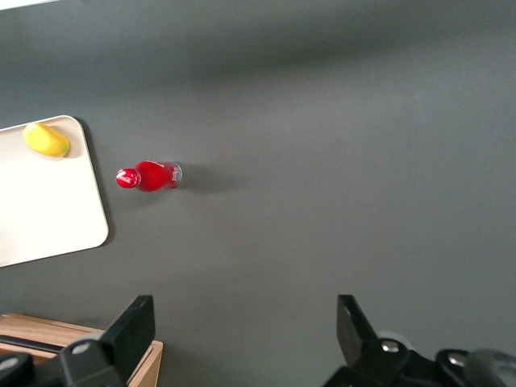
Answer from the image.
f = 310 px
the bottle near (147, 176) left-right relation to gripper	Left.
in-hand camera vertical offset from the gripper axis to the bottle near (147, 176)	Up 3.7 centimetres.
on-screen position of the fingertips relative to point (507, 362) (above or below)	Above.
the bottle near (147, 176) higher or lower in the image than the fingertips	Higher.
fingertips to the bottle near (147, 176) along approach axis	33.2 centimetres.
